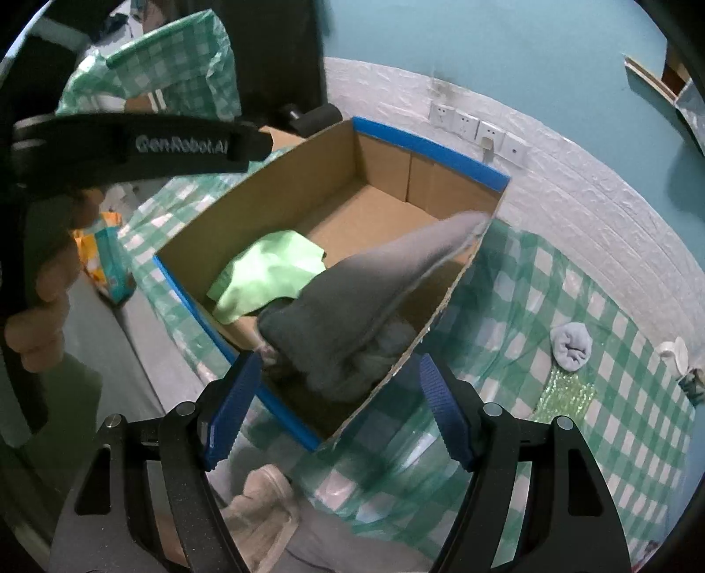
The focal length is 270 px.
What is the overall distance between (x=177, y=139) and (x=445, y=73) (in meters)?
0.858

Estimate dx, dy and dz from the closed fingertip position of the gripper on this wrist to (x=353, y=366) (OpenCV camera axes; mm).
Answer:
(9, 32, 92)

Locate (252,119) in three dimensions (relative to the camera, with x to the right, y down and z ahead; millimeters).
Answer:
(-324, -609, 828)

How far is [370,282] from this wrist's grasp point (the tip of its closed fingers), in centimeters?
9.0

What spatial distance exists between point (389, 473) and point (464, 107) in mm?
879

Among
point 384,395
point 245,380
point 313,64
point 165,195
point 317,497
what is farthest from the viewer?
point 313,64

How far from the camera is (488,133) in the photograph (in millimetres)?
625

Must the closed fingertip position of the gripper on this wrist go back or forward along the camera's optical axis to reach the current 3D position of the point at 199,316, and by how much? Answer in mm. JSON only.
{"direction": "forward", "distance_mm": 51}

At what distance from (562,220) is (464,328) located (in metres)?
0.680

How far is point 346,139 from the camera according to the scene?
1.112ft

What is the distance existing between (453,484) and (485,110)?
2.779ft

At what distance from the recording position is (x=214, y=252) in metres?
0.278

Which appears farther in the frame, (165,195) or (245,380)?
(165,195)

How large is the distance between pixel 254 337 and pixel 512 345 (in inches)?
11.04

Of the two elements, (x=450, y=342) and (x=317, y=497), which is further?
(x=450, y=342)

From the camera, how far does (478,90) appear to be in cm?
54.9

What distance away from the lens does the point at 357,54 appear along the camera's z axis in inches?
28.29

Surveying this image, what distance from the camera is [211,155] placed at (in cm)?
7.0

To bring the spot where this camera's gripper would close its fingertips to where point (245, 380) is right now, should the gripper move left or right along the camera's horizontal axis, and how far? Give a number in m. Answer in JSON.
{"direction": "left", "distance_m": 0.036}

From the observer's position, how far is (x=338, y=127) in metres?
0.315

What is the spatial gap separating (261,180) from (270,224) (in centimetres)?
6.2

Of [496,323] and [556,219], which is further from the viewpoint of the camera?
[556,219]

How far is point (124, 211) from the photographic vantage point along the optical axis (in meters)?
1.061

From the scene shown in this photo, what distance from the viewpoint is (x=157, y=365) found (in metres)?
0.649

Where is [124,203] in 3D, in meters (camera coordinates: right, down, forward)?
(-1.188, -0.447, 1.099)

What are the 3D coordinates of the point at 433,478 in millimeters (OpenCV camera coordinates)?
(81, 171, 185)

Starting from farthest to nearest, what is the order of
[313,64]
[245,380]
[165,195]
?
1. [313,64]
2. [165,195]
3. [245,380]
